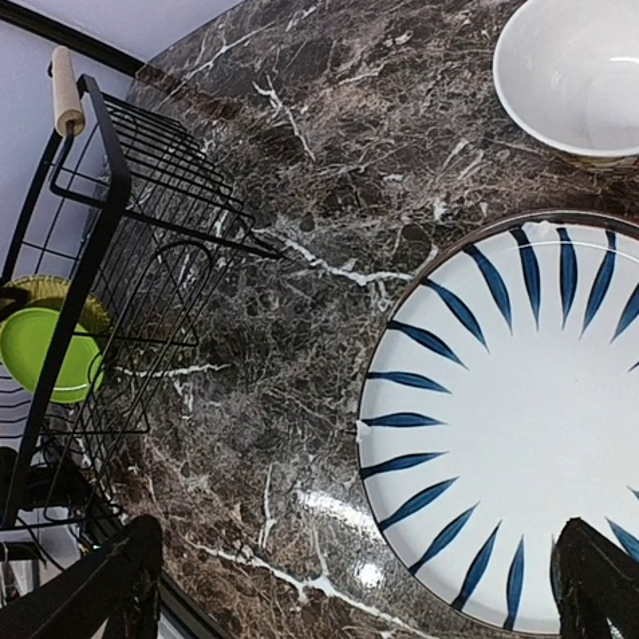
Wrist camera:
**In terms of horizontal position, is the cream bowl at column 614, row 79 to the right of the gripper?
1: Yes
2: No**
1

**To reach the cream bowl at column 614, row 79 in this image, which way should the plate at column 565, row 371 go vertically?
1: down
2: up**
2

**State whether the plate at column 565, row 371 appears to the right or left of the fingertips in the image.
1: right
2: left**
1

